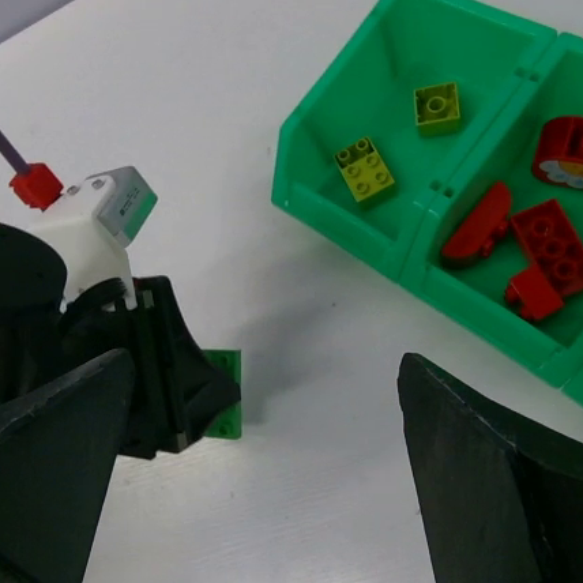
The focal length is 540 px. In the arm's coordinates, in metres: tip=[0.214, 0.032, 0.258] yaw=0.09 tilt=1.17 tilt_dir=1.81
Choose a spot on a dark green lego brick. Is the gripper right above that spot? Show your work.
Dark green lego brick: pixel (226, 425)
Spot straight below the gripper: (397, 416)
Offset right in the image ≈ -0.111 m
Offset up in the image ≈ -0.006 m
Image right, in the arm's axes = (cos(yaw), sin(yaw)) = (cos(0.09), sin(0.09)) = (0.996, 0.090)
Image up, in the arm's axes = (-sin(yaw), cos(yaw)) = (-0.090, 0.996)
Move = offset right · image right + offset up · image up = -0.111 · (0.996, 0.090) + (-0.006) · (-0.090, 0.996) = (-0.110, -0.016) m
Goal = tip + move = (0.214, 0.032) + (-0.110, -0.016) = (0.104, 0.016) m
Distance to move = √((-0.110)² + (-0.016)²) = 0.111 m
Lined up (within 0.02 m)? 0.111 ≥ 0.02, so no
